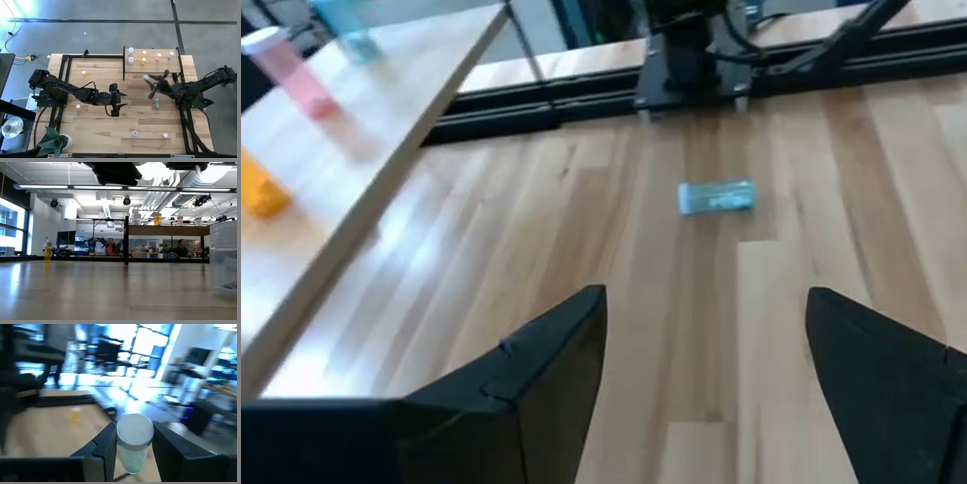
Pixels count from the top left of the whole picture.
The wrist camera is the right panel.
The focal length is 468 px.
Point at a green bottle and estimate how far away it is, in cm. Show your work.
Pixel: (716, 195)
Edge pixels: (677, 200), (754, 196)
Apparent span = √((754 − 677)² + (200 − 196)²) = 77 px
Physical span ≈ 6.5 cm
Distance from the camera = focal length × physical span / apparent span = 468 × 6.5 / 77 = 39.5 cm
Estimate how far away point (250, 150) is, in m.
0.341
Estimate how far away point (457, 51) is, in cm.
39.3
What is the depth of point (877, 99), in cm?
46.9
